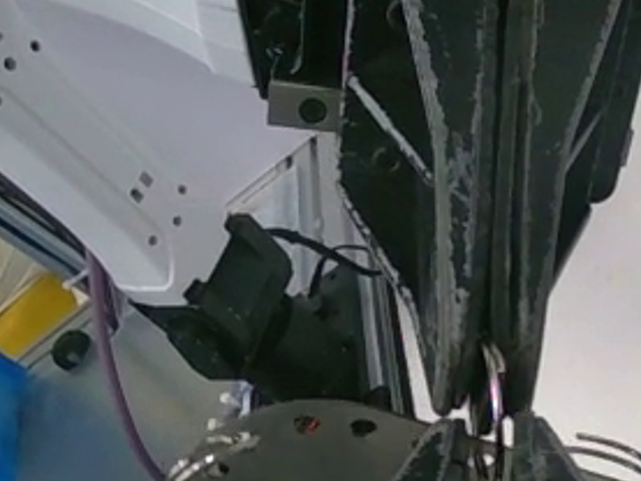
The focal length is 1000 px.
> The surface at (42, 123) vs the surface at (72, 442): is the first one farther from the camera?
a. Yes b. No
b
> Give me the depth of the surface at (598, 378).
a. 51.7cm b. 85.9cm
a
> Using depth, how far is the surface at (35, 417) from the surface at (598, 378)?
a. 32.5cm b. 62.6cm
b
